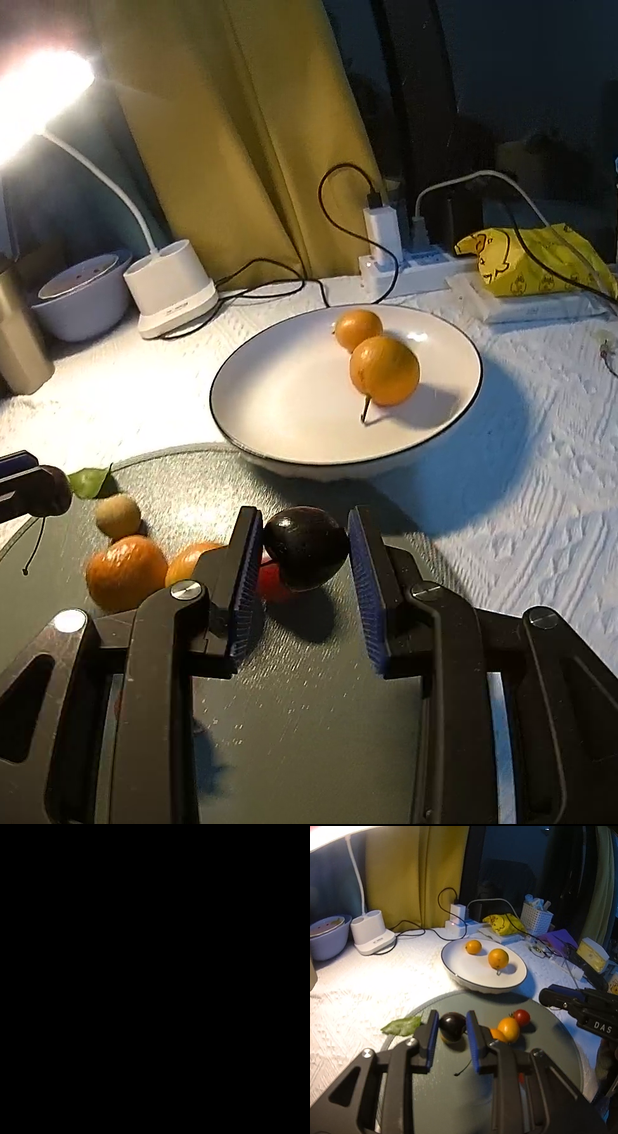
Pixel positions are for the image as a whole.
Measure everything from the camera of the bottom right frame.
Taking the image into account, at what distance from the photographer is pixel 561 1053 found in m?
0.175

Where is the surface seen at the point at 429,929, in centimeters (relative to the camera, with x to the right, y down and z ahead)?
(-10.4, -15.2, 41.2)

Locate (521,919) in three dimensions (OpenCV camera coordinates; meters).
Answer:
(0.231, -0.239, 0.514)

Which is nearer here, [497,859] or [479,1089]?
[479,1089]

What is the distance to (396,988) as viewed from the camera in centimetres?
22.9

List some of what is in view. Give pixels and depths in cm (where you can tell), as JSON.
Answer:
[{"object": "orange fruit", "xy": [508, 1030], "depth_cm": 17.0}, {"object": "green leaf", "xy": [403, 1026], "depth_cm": 17.5}, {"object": "round grey mat", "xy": [443, 1094], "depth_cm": 12.4}, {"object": "dark purple fruit", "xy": [452, 1026], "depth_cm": 11.6}, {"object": "bowl", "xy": [328, 937]}, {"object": "red tomato", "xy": [521, 1017], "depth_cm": 19.3}]

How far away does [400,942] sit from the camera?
0.343 metres

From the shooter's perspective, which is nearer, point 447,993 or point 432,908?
point 447,993

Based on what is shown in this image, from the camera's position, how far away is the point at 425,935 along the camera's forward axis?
38.9 cm

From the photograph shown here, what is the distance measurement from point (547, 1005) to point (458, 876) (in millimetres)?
376

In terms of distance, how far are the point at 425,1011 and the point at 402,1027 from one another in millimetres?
42

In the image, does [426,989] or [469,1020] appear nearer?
[469,1020]

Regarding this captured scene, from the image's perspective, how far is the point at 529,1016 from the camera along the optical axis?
0.197 metres

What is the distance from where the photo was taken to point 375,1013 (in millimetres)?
183

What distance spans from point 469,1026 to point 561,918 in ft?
3.686

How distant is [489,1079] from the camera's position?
144 mm

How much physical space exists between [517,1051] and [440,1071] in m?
0.111

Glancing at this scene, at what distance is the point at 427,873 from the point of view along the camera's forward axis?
11.68 inches
